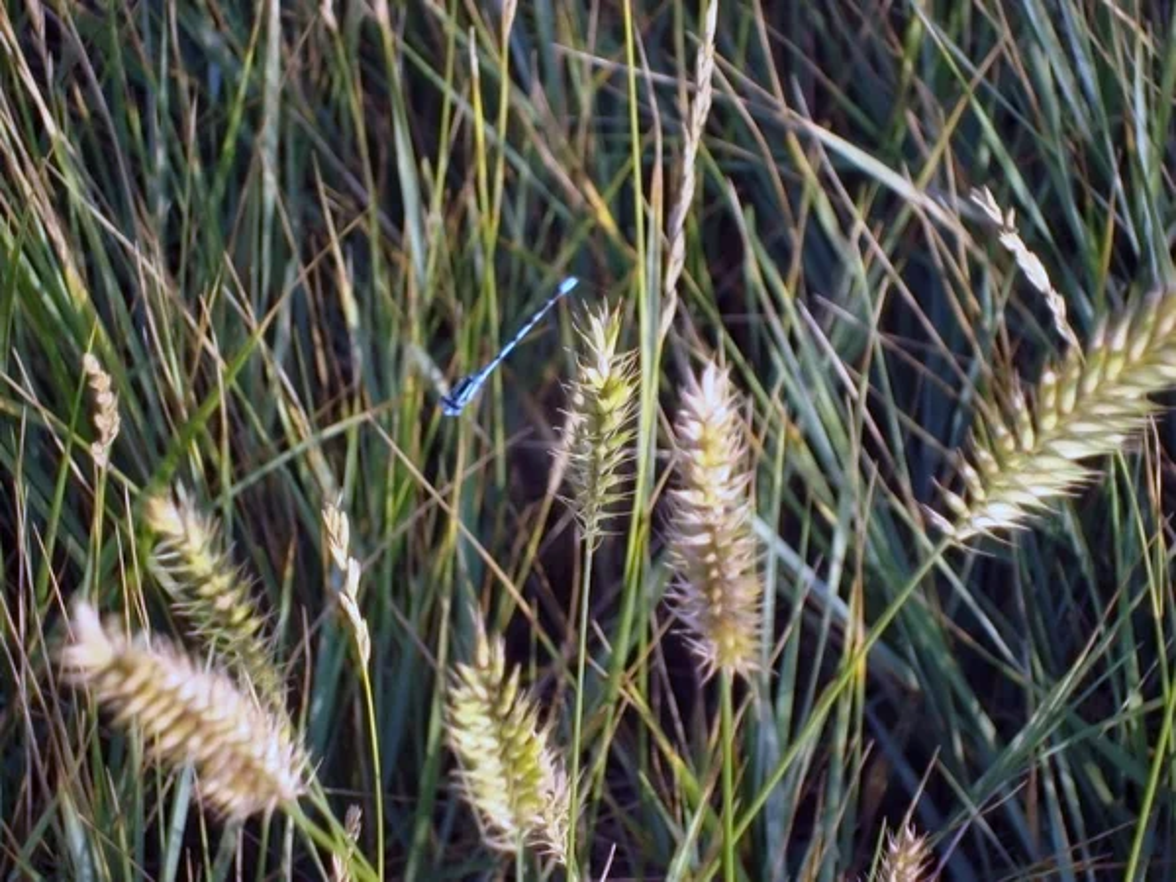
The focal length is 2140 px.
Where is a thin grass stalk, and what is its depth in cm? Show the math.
Location: (594, 481)
Edge pixels: (571, 865), (606, 308)
Span in the image = √((606 − 571)² + (865 − 308)²) = 558 px
True span ≈ 10.0 cm
Distance = focal length × true span ÷ span in the image = 2140 × 10.0 ÷ 558 = 38.4 cm
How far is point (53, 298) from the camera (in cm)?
54.5
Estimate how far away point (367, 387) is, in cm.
55.1
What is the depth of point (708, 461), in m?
0.36
